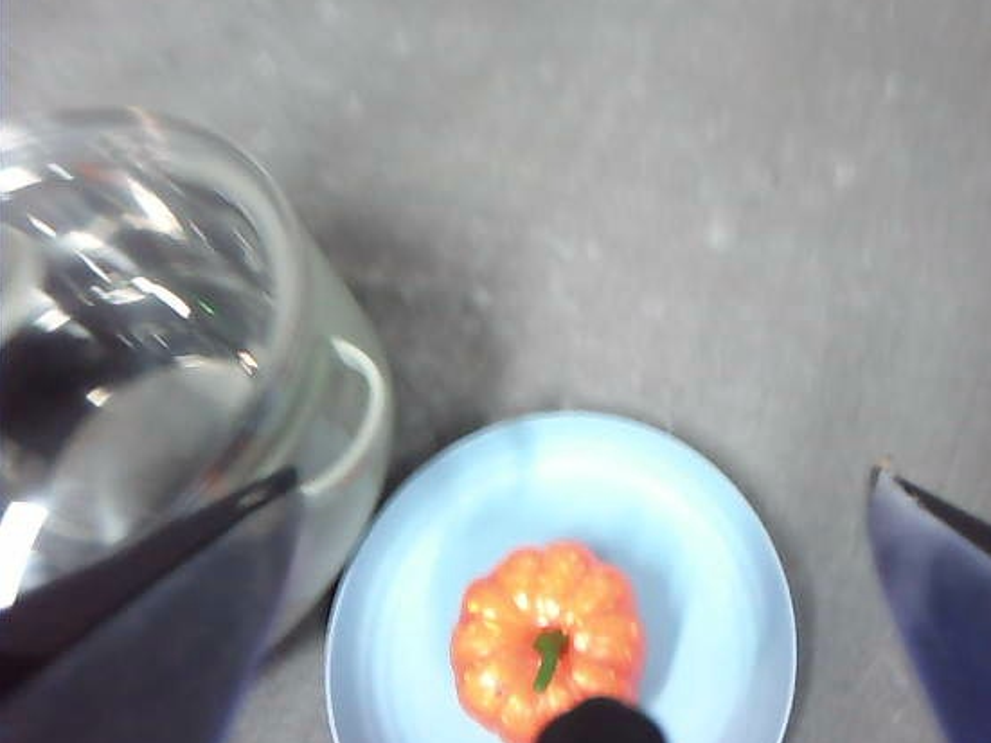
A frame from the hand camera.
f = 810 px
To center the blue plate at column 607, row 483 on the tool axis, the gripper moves 0.010 metres right and 0.140 metres down.
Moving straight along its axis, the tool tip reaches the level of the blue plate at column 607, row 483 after 0.228 metres.
